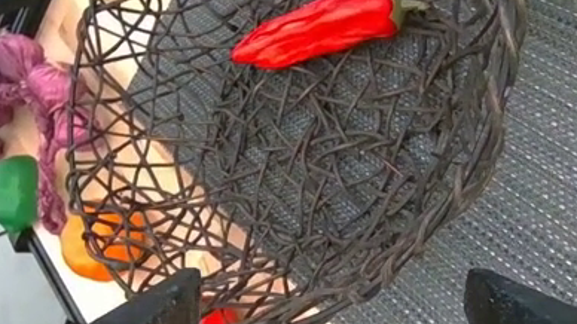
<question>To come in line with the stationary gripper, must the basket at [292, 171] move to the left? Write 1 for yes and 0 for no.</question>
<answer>0</answer>
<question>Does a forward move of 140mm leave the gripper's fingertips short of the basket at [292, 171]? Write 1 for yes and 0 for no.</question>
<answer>1</answer>
